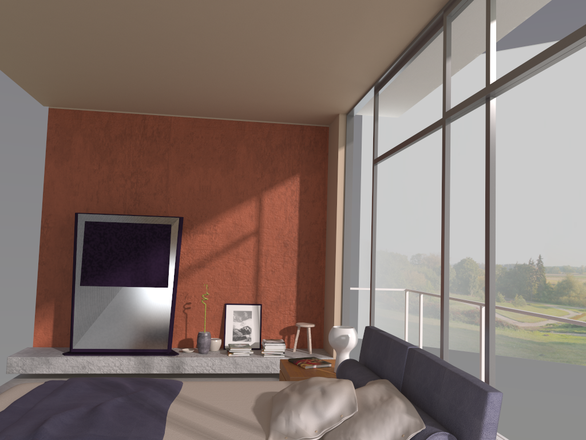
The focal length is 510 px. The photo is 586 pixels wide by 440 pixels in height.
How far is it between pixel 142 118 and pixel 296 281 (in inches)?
111

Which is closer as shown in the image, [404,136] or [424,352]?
[424,352]

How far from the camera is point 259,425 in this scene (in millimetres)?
2590

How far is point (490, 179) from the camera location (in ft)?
9.40

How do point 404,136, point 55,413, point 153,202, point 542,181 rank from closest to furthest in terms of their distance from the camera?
1. point 55,413
2. point 153,202
3. point 542,181
4. point 404,136

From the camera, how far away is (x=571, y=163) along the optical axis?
1980 centimetres

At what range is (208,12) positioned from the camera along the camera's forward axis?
143 inches

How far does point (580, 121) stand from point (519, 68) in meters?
20.2

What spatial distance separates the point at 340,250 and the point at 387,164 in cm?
1842

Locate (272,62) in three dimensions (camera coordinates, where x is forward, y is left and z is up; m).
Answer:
(4.56, 0.18, 1.41)

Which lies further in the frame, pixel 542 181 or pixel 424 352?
pixel 542 181

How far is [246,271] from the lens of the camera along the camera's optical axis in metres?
6.40

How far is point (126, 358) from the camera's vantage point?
557 centimetres

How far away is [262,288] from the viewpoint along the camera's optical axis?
21.0ft

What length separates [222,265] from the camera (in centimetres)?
636

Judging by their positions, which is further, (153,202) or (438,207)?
(438,207)

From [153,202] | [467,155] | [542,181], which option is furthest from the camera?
[467,155]

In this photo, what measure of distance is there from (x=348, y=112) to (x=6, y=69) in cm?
362

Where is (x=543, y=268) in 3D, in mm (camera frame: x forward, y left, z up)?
(20012, -9895, -1907)

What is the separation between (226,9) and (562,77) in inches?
806

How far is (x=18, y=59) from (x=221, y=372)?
3.77 metres

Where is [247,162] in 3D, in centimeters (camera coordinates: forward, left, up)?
(649, 58, 73)

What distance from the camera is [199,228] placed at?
250 inches
